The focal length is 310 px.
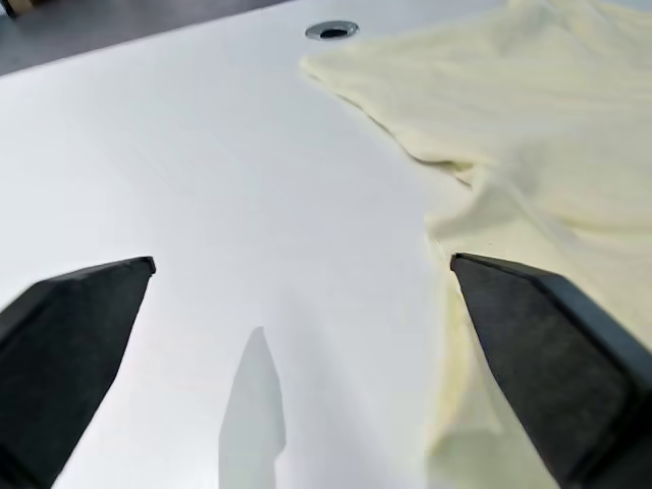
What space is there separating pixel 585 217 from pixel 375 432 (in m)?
0.15

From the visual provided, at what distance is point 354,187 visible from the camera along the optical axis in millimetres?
194

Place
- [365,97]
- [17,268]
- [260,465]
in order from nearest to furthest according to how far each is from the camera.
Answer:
[260,465] < [17,268] < [365,97]

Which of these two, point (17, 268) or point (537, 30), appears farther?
point (537, 30)

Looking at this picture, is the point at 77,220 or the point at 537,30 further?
the point at 537,30

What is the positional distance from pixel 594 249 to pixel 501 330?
12.1cm

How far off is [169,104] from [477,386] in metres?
0.32

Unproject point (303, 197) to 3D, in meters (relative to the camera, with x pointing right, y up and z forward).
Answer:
(-0.014, 0.039, 0.192)

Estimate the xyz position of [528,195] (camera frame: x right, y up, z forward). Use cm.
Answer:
(11.6, 3.7, 17.6)

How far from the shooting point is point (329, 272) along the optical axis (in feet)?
0.51

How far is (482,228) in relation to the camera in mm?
166

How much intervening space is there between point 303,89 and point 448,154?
154 mm

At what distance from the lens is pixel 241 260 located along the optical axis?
0.549ft

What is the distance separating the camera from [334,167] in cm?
20.8

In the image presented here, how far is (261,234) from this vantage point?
177 millimetres

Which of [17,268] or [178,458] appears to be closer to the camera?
[178,458]

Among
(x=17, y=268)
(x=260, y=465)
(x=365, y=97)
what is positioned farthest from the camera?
(x=365, y=97)

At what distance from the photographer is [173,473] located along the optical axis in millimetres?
109

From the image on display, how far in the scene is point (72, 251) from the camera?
18.2cm

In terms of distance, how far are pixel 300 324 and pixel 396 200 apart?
0.310 feet

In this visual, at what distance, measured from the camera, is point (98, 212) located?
0.20 m

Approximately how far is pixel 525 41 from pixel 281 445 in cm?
40.7

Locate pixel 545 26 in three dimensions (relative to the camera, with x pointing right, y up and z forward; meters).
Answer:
(0.235, 0.248, 0.326)
